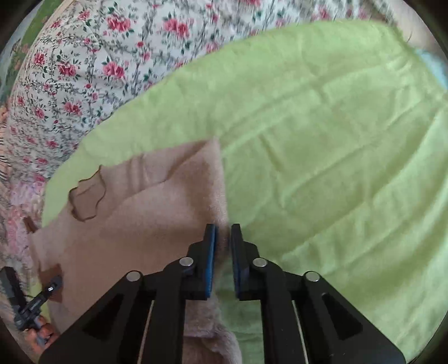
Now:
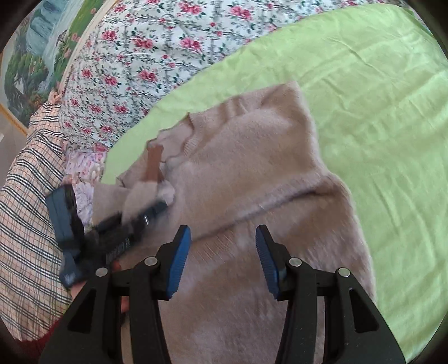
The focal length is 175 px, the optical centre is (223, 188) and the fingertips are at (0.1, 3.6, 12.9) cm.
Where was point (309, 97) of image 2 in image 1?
[230, 175]
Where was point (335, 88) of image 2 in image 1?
[275, 157]
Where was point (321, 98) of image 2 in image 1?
[248, 178]
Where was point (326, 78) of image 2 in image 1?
[265, 136]
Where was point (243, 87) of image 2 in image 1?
[157, 139]
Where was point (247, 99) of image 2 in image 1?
[152, 166]
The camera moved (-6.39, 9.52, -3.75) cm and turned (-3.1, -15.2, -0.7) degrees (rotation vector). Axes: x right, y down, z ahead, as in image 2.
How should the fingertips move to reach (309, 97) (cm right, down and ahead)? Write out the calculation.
In image 1: (230, 175)
Lens distortion: too large to triangulate
Depth by eye ≈ 18.2 cm
Right of the camera ≈ 11.0 cm
Down from the camera ≈ -11.5 cm
From the fingertips = (right, down, depth) - fingertips = (11.0, -11.5, 18.2) - (0.1, 3.6, 12.9) = (10.9, -15.1, 5.3) cm
Between the fingers? no
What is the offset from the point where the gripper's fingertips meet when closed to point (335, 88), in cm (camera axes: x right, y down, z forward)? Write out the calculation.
In image 1: (275, 157)
Lens distortion: too large to triangulate
Depth by eye ≈ 16.1 cm
Right of the camera ≈ 14.3 cm
Down from the camera ≈ -12.7 cm
From the fingertips = (right, down, depth) - fingertips = (14.3, -12.7, 16.1) - (0.1, 3.6, 12.9) = (14.2, -16.3, 3.2) cm
Between the fingers? no
